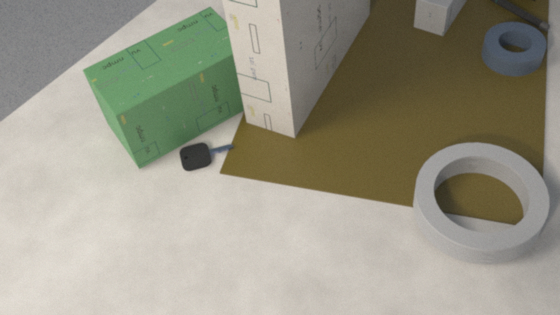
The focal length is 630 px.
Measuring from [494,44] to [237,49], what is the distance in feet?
0.87

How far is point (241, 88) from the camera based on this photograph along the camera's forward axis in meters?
0.58

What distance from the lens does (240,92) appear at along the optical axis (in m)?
0.60

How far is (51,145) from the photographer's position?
625mm

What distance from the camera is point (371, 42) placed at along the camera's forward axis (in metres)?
0.67

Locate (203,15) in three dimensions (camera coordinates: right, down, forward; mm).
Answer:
(-73, -135, 602)

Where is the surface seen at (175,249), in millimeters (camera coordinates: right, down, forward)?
(-89, 78, 540)

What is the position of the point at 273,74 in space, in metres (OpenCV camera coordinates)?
(-0.006, -0.072, 0.540)

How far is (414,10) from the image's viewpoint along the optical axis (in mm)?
696

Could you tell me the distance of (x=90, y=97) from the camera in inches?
26.06

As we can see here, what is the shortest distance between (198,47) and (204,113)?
0.06 m

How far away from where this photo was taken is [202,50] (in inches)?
22.52

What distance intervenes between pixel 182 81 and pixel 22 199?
0.626 ft

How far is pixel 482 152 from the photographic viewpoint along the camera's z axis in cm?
54.0

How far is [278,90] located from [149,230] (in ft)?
0.55

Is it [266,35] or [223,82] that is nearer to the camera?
[266,35]

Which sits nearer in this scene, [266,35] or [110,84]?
[266,35]

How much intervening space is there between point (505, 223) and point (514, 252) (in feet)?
0.12

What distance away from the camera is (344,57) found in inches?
26.00

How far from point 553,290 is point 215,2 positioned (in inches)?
18.76
